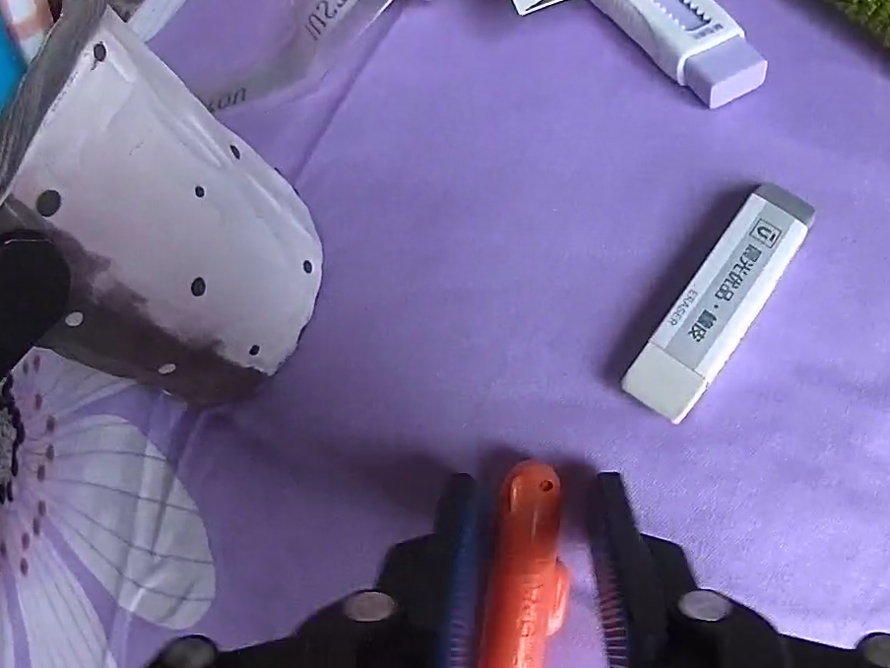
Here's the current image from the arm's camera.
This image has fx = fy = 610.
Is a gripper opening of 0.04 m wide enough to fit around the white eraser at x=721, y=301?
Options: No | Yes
Yes
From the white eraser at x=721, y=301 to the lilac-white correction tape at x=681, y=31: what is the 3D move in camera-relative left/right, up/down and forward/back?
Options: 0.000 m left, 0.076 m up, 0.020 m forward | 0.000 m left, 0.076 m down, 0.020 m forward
0.000 m left, 0.076 m up, 0.020 m forward
